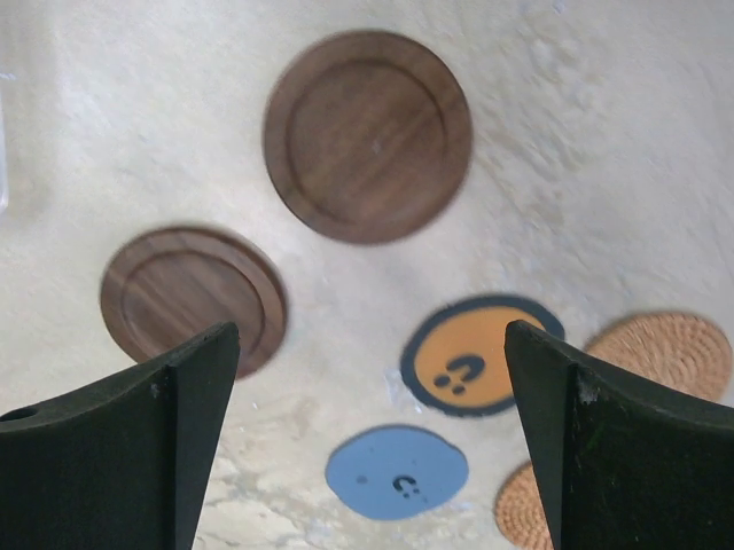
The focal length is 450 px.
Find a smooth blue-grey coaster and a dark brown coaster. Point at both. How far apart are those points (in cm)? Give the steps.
Smooth blue-grey coaster: at (393, 472), depth ≈ 28.7 cm
Dark brown coaster: at (368, 136), depth ≈ 19.3 cm
Gap across the image ≈ 18.5 cm
Depth gap = 28.7 − 19.3 = 9.4 cm
Straight-line distance = √(gap across the image² + depth gap²) = √(18.5² + 9.4²) = 20.8 cm
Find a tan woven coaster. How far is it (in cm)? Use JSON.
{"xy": [679, 350], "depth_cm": 25.6}
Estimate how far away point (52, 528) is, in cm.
6.8
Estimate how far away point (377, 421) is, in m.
0.270
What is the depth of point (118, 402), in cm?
8.2
